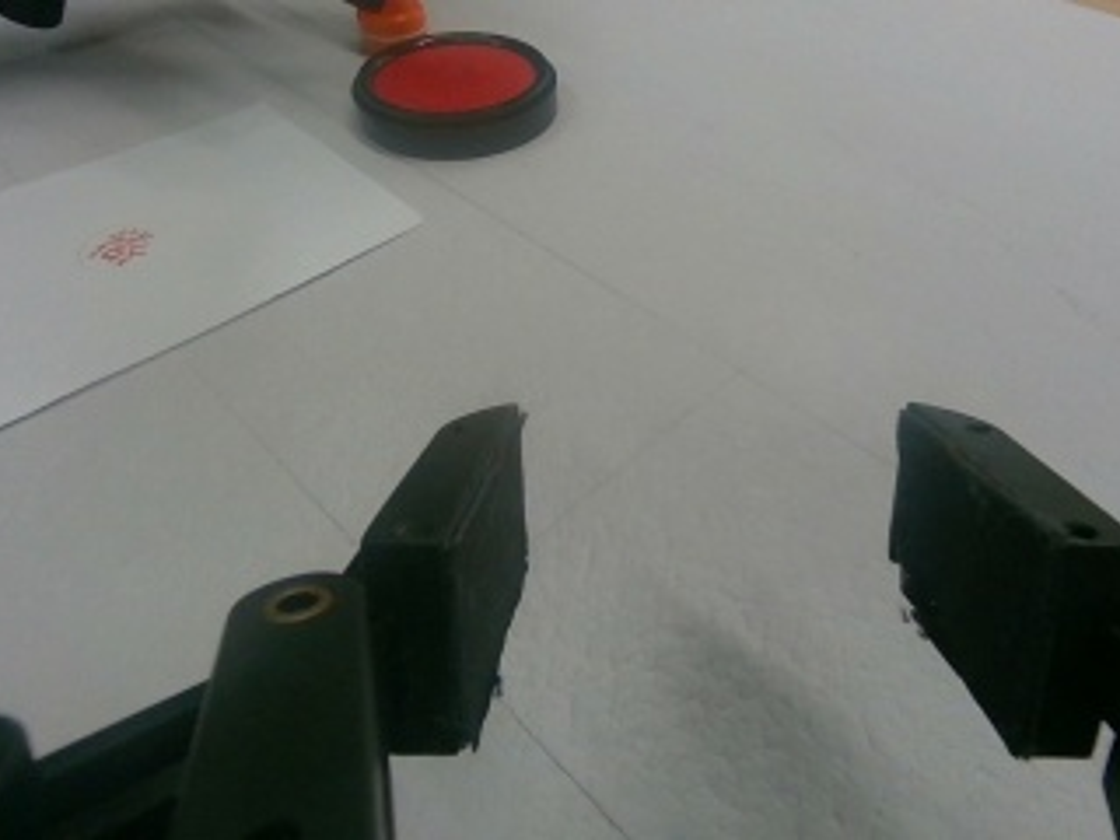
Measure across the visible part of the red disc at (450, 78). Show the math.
Physical size: about 5.4 cm
Endpoints: (372, 90), (532, 67)
Size in pixels = sqrt((532 - 372)^2 + (90 - 67)^2) = 162 px
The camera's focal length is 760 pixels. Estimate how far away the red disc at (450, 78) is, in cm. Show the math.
Depth = focal length * physical size / size in pixels = 760 * 5.4 / 162 = 25.3 cm
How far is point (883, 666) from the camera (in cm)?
13.6
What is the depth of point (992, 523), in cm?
7.6
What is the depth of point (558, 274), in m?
0.208
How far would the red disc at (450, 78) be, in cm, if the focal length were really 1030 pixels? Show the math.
Depth = focal length * physical size / size in pixels = 1030 * 5.4 / 162 = 34.3 cm
